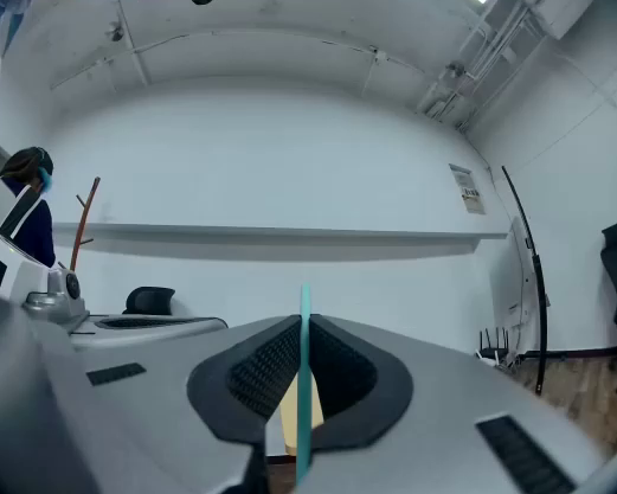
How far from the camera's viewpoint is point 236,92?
1.19 meters

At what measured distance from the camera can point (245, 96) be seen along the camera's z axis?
3.906 ft

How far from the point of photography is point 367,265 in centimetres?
119.7

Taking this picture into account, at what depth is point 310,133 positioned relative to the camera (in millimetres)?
1198

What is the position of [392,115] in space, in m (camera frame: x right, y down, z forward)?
(0.917, -1.385, 1.514)

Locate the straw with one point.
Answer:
(303, 383)

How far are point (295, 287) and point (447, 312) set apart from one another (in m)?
1.25

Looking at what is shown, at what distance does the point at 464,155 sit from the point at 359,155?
1697mm

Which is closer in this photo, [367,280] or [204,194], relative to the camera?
[204,194]

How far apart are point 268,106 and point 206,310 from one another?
158.9 cm

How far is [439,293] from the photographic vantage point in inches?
49.79

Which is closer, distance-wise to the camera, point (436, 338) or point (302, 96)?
point (436, 338)

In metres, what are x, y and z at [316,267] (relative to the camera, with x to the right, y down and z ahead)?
(0.052, 0.128, 1.125)

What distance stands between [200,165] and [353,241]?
114.0cm

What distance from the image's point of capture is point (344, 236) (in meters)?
1.21

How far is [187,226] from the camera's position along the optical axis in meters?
0.88

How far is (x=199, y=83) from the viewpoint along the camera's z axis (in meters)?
1.15
